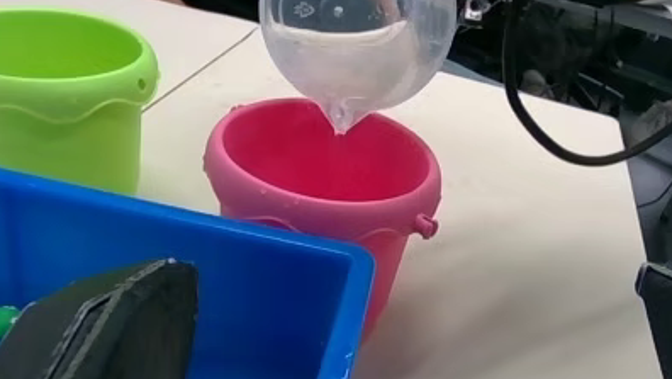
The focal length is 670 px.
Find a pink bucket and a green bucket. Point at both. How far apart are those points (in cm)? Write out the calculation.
Pink bucket: at (362, 187), depth: about 35.6 cm
Green bucket: at (46, 89), depth: about 31.5 cm
Offset in the image plane: about 15.3 cm
Depth offset = 35.6 - 31.5 = 4.1 cm
Distance = sqrt(offset in the image plane^2 + depth offset^2) = sqrt(15.3^2 + 4.1^2) = 15.8 cm
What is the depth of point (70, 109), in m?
0.324
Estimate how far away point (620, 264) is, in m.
0.452
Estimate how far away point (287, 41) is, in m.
0.314
